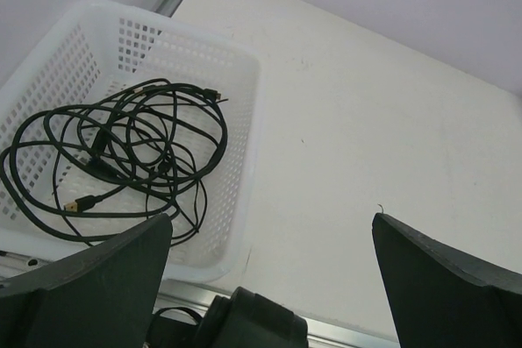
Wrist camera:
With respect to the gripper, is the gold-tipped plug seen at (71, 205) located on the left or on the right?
left

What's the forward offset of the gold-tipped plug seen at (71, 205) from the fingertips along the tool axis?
13.9 cm

